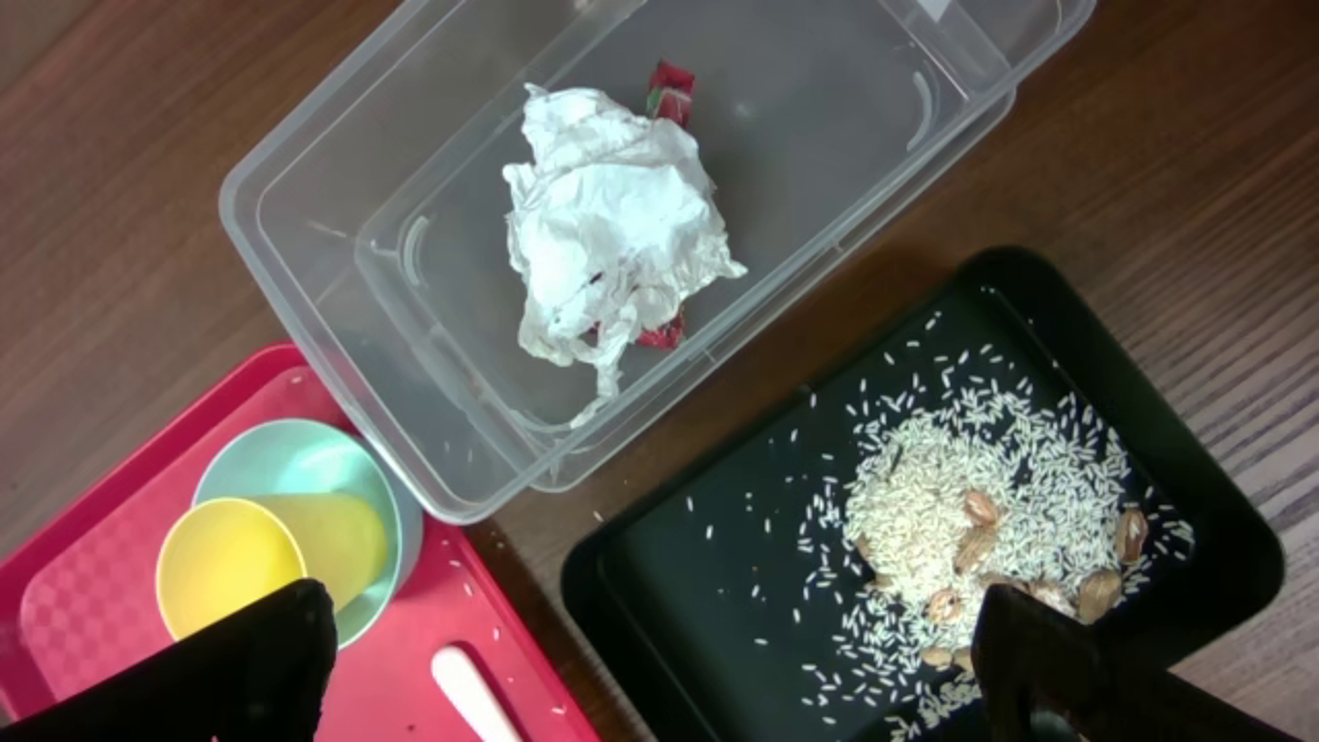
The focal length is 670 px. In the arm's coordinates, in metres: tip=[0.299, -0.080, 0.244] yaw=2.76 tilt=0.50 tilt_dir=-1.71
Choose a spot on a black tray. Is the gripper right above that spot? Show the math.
Black tray: at (670, 617)
Going straight down, the gripper lands at: (721, 462)
Error right in the picture ≈ -0.027 m
Error up in the picture ≈ -0.081 m
Picture right, in the arm's axes = (cos(yaw), sin(yaw)) = (cos(2.76), sin(2.76)) = (-0.928, 0.372)
Picture up, in the arm's axes = (-sin(yaw), cos(yaw)) = (-0.372, -0.928)
Move = error right * picture right + error up * picture up = -0.027 * (-0.928, 0.372) + (-0.081) * (-0.372, -0.928) = (0.055, 0.065) m
Target = tip + move = (0.299, -0.080) + (0.055, 0.065) = (0.354, -0.015) m
Distance to move = sqrt(0.055^2 + 0.065^2) = 0.085 m
Lined up (within 0.02 m)? 0.085 >= 0.02, so no
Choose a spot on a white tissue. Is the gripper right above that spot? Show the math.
White tissue: at (615, 219)
Going straight down, the gripper lands at: (721, 462)
Error right in the picture ≈ -0.047 m
Error up in the picture ≈ 0.116 m
Picture right, in the arm's axes = (cos(yaw), sin(yaw)) = (cos(2.76), sin(2.76)) = (-0.928, 0.372)
Picture up, in the arm's axes = (-sin(yaw), cos(yaw)) = (-0.372, -0.928)
Move = error right * picture right + error up * picture up = -0.047 * (-0.928, 0.372) + 0.116 * (-0.372, -0.928) = (0.000, -0.125) m
Target = tip + move = (0.299, -0.080) + (0.000, -0.125) = (0.299, -0.205) m
Distance to move = sqrt(0.000^2 + (-0.125)^2) = 0.125 m
Lined up (within 0.02 m)? 0.125 >= 0.02, so no
